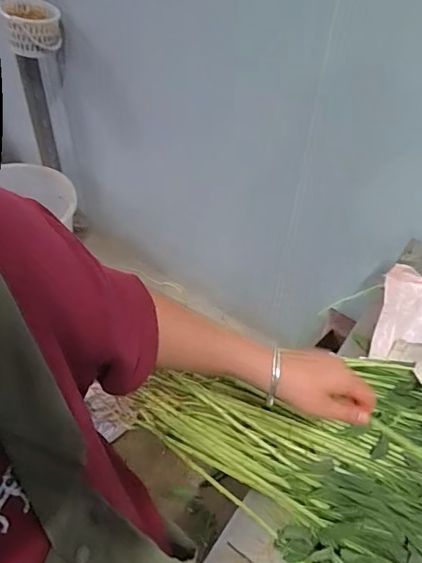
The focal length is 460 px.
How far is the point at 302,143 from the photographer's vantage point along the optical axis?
3.838 feet

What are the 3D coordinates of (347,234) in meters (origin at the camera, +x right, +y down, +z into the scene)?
(0.407, -0.141, 1.366)

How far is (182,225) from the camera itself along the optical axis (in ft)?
5.619

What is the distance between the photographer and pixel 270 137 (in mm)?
1224

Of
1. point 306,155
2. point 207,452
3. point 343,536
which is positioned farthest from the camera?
point 306,155

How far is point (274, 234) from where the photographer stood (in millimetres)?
1528

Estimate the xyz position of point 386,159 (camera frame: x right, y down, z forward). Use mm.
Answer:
(411, -287, 1072)

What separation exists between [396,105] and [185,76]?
604 millimetres

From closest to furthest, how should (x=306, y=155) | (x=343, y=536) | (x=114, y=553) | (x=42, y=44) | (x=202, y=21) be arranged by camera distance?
1. (x=114, y=553)
2. (x=343, y=536)
3. (x=202, y=21)
4. (x=306, y=155)
5. (x=42, y=44)

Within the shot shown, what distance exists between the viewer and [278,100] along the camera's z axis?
1.075 metres

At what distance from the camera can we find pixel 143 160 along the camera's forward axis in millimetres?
1612

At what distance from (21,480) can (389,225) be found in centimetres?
119.5

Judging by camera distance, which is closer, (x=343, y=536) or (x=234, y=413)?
(x=343, y=536)

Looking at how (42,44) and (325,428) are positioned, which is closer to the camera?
(325,428)

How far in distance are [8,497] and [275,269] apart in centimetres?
146.5

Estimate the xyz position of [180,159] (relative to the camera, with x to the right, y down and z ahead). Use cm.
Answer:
(-10.1, -40.6, 151.7)

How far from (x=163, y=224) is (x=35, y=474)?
5.119 feet

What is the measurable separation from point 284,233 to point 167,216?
0.465 meters

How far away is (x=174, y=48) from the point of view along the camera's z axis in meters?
1.203

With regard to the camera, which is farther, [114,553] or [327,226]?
[327,226]

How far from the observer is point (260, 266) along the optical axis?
1659mm

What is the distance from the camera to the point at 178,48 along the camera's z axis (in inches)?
46.93

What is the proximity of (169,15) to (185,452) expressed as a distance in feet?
3.351
